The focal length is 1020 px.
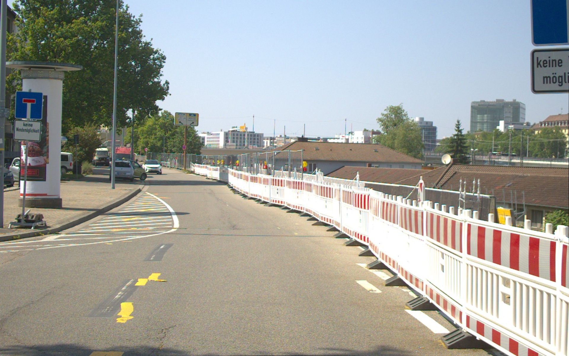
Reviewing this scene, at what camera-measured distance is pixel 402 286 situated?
41.0ft

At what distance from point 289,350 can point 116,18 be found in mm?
62690

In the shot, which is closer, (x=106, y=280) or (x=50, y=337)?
(x=50, y=337)

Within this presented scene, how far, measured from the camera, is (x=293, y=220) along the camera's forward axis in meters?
27.5

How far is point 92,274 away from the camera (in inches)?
539

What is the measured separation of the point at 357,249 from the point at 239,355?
34.0 ft

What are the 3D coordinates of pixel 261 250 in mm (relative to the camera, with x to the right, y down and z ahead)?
(-380, 1335, 17987)

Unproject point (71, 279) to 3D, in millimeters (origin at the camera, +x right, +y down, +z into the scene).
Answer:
(-2745, 1351, 13199)

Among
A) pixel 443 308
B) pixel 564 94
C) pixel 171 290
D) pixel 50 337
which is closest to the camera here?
pixel 564 94

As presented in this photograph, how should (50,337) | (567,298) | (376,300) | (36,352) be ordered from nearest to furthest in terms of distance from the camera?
(567,298) < (36,352) < (50,337) < (376,300)

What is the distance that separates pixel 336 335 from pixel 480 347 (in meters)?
1.45

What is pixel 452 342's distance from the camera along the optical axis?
27.8 ft

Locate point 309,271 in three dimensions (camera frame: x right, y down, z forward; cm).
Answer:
(38, 137, 1443)

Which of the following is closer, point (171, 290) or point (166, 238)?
point (171, 290)

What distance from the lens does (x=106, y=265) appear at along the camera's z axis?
15.2 m

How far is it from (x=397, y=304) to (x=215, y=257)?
6058 mm

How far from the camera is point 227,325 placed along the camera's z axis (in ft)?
30.8

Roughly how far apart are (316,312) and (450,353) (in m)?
2.37

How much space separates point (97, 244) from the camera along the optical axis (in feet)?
62.5

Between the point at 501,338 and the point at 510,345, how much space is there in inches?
9.3

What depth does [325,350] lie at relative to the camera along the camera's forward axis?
822 cm

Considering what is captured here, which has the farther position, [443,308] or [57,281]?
[57,281]

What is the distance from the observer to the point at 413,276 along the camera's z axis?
1160cm
